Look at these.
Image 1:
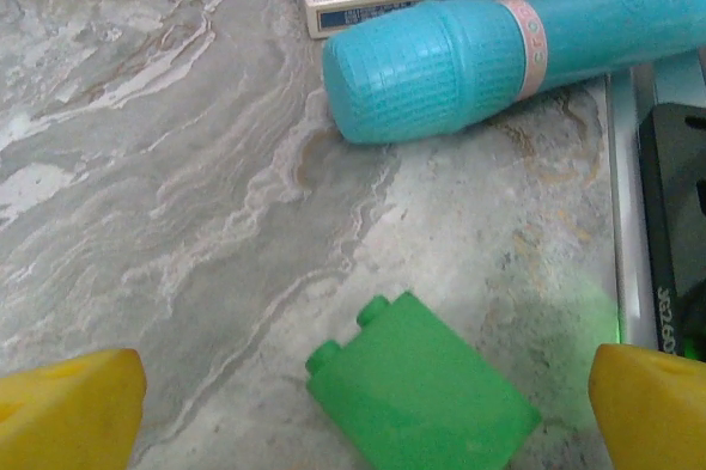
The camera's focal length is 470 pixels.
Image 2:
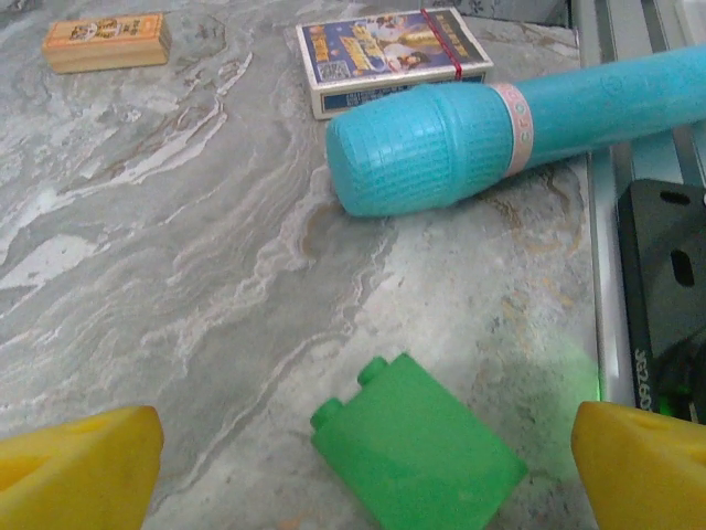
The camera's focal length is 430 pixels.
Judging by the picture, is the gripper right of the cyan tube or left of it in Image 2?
left
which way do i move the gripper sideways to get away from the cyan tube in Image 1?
left
